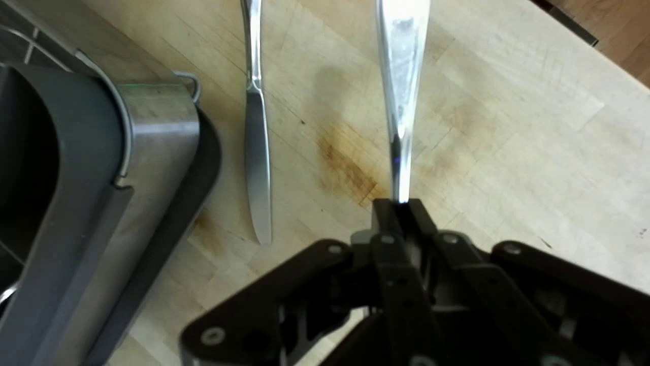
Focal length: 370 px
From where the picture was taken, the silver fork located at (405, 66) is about 16.3 cm away.
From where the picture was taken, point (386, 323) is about 8.2 cm away.
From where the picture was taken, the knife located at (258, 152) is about 31.6 cm away.
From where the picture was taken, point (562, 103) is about 25.1 cm away.
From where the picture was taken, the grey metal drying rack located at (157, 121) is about 22.6 cm away.
